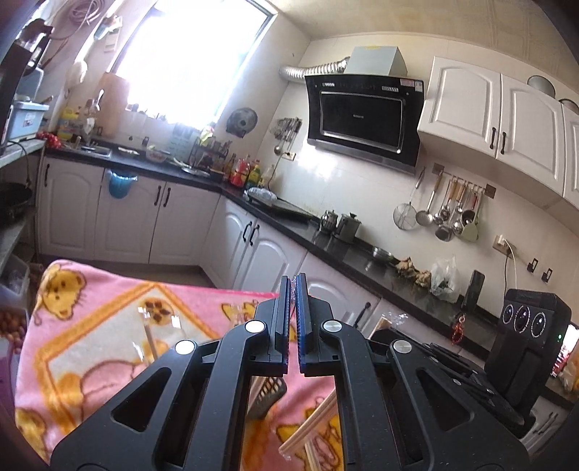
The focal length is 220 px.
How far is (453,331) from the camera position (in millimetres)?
541

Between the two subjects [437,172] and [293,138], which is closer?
[437,172]

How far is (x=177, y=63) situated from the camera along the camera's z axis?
1.299 m

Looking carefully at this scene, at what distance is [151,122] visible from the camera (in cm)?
136.2

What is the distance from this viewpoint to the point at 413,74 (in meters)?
1.170

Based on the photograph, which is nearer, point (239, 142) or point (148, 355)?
point (148, 355)

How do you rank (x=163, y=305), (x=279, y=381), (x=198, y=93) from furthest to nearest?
(x=198, y=93), (x=163, y=305), (x=279, y=381)

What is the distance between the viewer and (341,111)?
4.422ft

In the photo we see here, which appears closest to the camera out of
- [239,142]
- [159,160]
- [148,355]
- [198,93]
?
[148,355]

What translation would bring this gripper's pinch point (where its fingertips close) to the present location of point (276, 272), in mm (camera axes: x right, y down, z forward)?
(-64, 171, 976)

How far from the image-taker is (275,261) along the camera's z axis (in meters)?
1.118

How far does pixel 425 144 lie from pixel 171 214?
5.250 feet

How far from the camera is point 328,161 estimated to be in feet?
5.367

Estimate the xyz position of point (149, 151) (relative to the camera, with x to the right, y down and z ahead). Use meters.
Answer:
(-1.007, -0.568, 1.306)

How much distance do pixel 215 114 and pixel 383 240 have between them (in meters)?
1.742

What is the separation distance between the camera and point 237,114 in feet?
5.919

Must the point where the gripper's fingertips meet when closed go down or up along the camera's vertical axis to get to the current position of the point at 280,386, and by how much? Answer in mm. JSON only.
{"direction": "down", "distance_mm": 194}

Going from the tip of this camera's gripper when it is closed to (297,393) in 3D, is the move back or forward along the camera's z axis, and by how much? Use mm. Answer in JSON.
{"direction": "forward", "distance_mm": 236}

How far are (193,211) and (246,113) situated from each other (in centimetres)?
109.7

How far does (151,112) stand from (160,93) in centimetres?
17.8

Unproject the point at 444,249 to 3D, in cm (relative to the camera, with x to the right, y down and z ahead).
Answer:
(89.0, 10.7, 104.7)

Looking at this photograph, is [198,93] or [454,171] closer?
[454,171]

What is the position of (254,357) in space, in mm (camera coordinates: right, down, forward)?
(-12, 44, 68)

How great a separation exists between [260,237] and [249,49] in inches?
74.71

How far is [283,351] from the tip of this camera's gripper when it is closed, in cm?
6.1

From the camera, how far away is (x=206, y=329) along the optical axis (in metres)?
0.459

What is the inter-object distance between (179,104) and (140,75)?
18.12 inches
